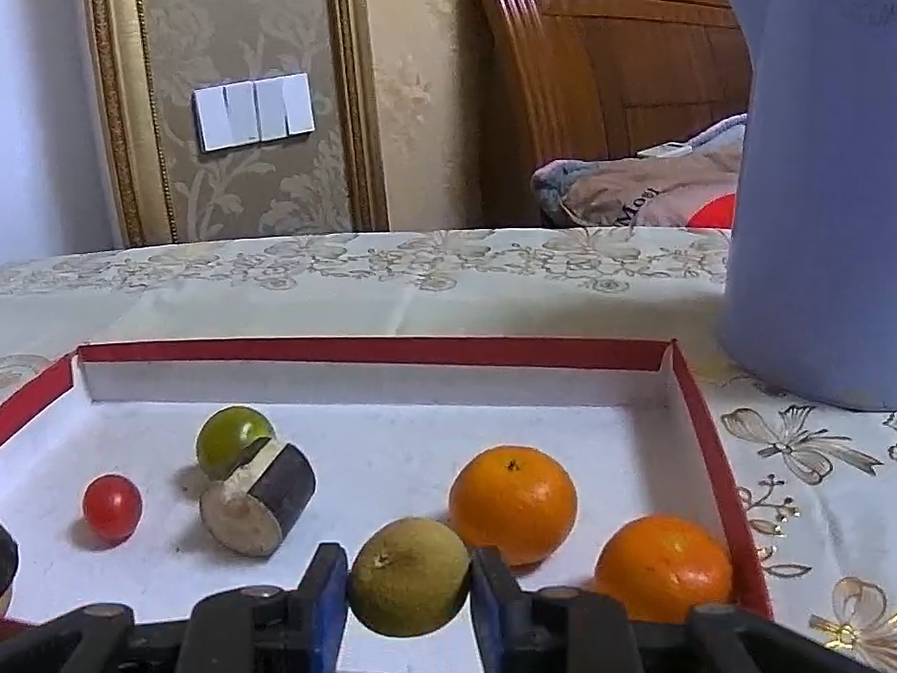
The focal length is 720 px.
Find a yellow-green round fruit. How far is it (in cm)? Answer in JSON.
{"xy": [410, 577], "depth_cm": 13.0}
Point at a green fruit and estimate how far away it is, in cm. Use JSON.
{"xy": [235, 441], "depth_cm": 28.9}
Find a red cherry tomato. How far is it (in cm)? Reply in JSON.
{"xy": [110, 505], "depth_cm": 26.7}
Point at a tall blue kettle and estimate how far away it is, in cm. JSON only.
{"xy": [851, 182], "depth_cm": 28.6}
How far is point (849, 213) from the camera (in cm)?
29.1
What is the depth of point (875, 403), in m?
0.312
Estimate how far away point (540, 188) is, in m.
1.125
